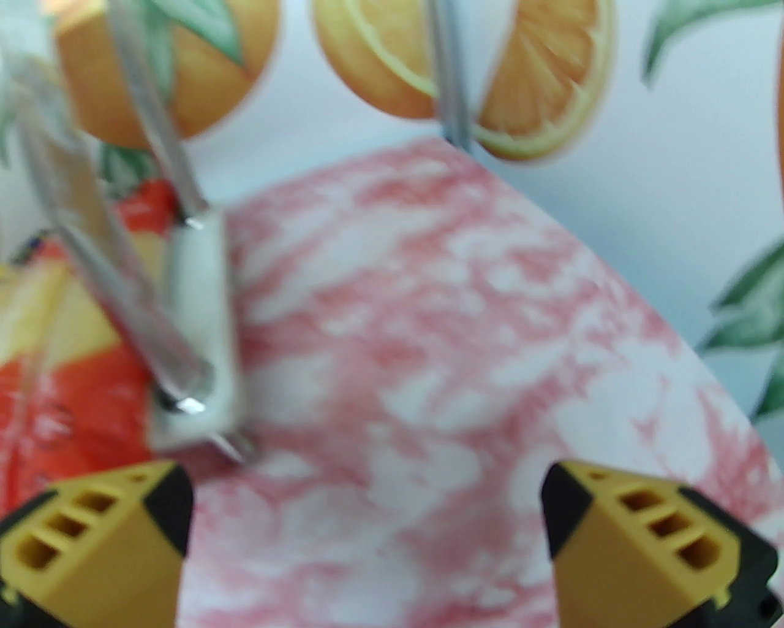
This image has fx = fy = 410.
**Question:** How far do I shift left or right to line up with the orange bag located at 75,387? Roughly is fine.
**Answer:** left 11 centimeters

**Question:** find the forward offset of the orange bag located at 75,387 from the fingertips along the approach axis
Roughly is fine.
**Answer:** 4 centimeters

